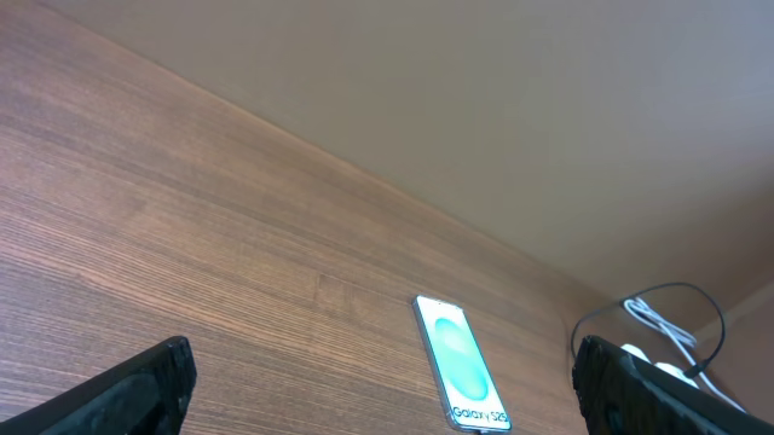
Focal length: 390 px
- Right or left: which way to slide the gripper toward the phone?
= right
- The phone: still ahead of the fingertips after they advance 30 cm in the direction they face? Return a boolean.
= false
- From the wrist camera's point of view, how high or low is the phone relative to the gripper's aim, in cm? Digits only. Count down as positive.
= 23.0
